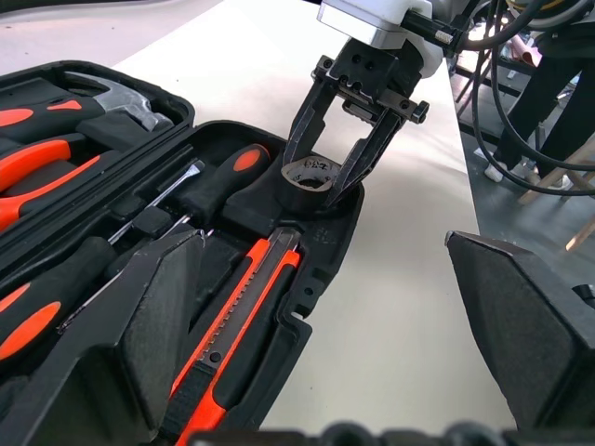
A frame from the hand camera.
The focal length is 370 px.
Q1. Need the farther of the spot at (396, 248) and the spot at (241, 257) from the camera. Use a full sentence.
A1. Of the two, the spot at (396, 248) and the spot at (241, 257), the farther is the spot at (396, 248).

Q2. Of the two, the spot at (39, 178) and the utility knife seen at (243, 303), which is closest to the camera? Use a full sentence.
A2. Between the spot at (39, 178) and the utility knife seen at (243, 303), the one closer to the camera is the utility knife seen at (243, 303).

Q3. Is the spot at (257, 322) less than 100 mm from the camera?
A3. Nope

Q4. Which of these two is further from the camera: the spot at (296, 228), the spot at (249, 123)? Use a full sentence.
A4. When the spot at (296, 228) and the spot at (249, 123) are compared by camera distance, the farther is the spot at (249, 123).

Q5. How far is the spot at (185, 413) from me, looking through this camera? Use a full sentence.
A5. From the look of it, the spot at (185, 413) is 151 mm from the camera.

